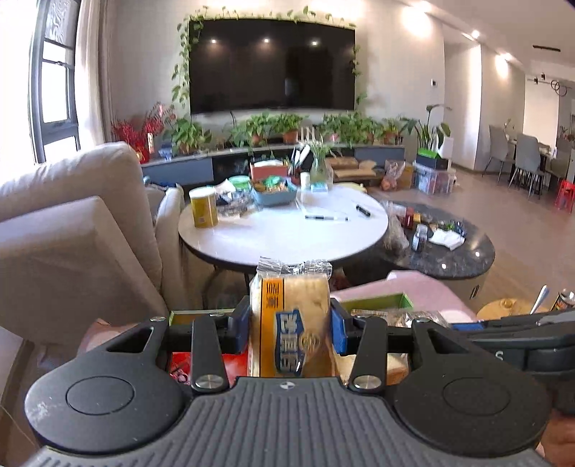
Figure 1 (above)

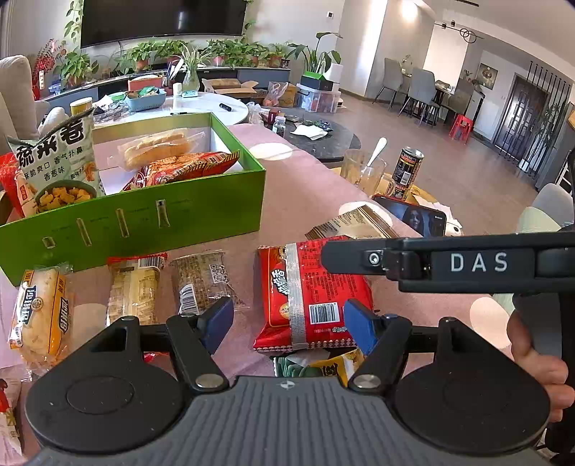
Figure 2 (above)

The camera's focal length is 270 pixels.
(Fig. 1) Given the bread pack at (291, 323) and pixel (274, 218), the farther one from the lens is pixel (274, 218).
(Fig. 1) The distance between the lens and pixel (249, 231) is 0.8 m.
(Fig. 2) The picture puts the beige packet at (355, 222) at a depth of 0.3 m.
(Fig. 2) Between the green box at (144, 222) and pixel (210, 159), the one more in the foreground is the green box at (144, 222).
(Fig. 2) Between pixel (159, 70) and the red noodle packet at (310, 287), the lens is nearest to the red noodle packet at (310, 287).
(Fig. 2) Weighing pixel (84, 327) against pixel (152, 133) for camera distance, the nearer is pixel (84, 327).
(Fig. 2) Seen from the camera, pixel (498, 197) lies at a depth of 2.3 m.
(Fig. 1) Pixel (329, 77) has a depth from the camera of 2.2 m.
